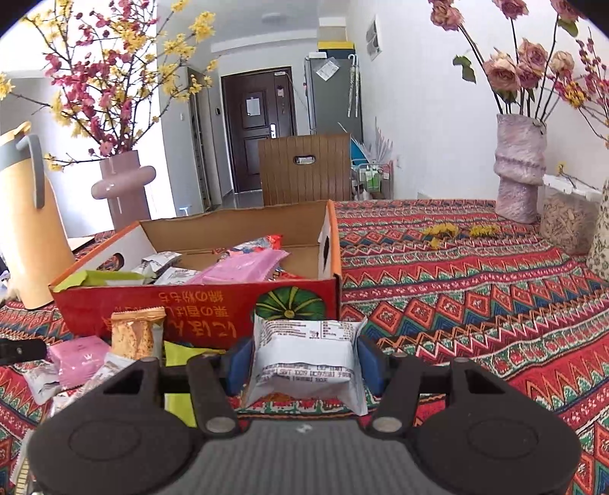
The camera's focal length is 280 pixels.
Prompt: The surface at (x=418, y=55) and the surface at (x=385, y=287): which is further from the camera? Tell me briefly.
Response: the surface at (x=418, y=55)

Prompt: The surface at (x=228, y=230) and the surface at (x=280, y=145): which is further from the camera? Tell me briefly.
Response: the surface at (x=280, y=145)

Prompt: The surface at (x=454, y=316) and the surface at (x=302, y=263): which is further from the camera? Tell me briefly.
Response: the surface at (x=302, y=263)

